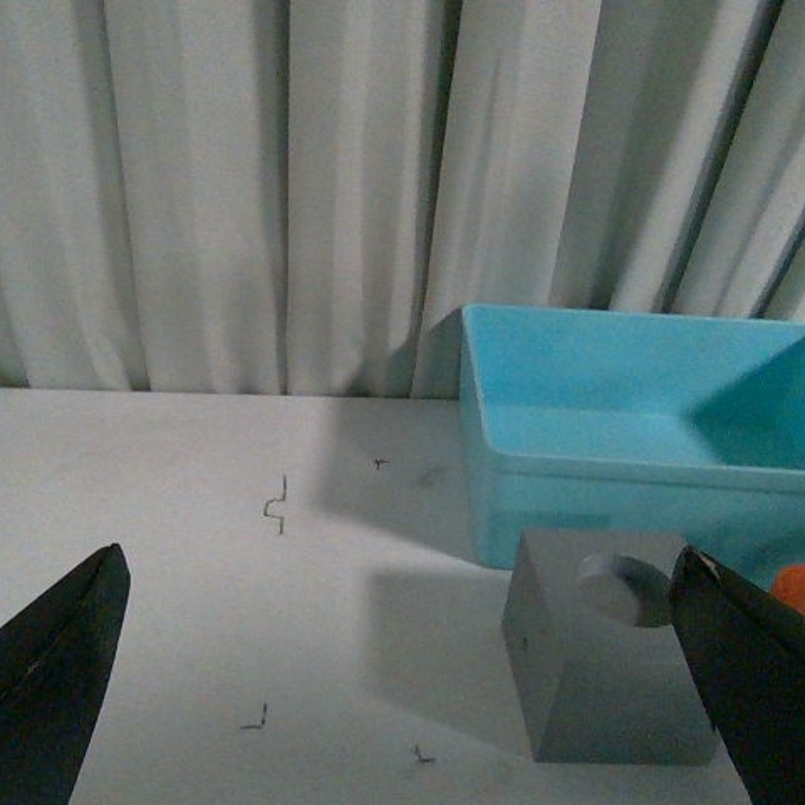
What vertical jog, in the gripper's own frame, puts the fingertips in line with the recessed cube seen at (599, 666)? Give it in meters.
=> It's 0.182 meters down in the gripper's frame.
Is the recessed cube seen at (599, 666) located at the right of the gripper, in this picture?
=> Yes.
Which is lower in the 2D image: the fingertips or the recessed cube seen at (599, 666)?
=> The recessed cube seen at (599, 666) is lower in the 2D image.
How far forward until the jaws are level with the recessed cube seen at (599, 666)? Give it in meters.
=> Close to 0.126 meters.
